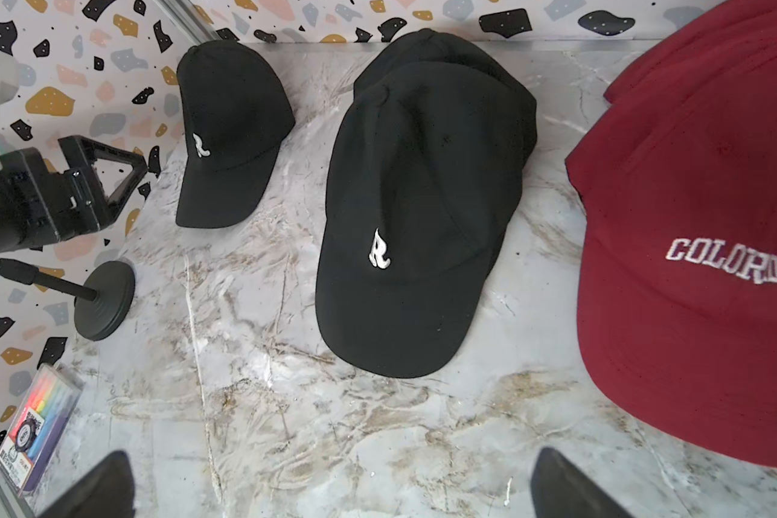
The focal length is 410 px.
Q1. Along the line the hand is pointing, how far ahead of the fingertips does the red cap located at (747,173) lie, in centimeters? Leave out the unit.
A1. 16.8

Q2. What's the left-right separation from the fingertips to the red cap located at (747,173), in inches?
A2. right 9.5

